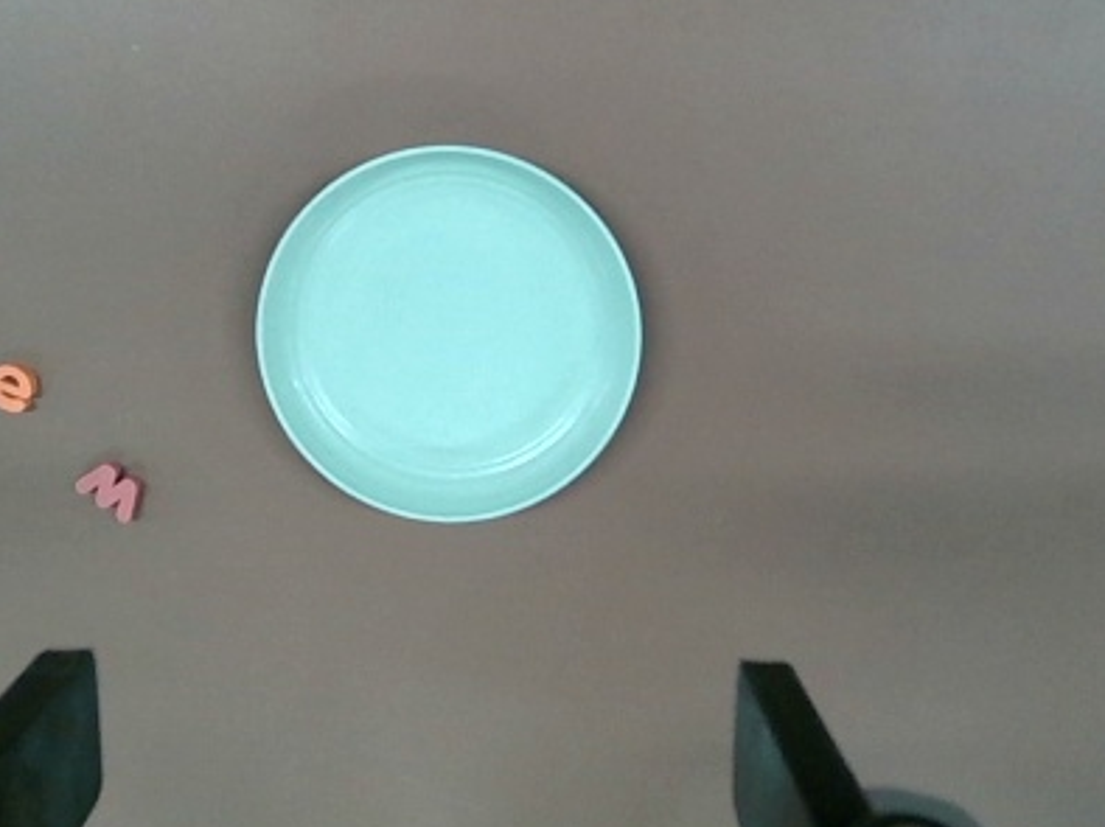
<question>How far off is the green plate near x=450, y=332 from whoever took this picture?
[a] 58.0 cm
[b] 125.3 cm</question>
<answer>a</answer>
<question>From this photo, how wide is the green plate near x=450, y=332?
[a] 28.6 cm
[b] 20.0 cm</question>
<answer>b</answer>
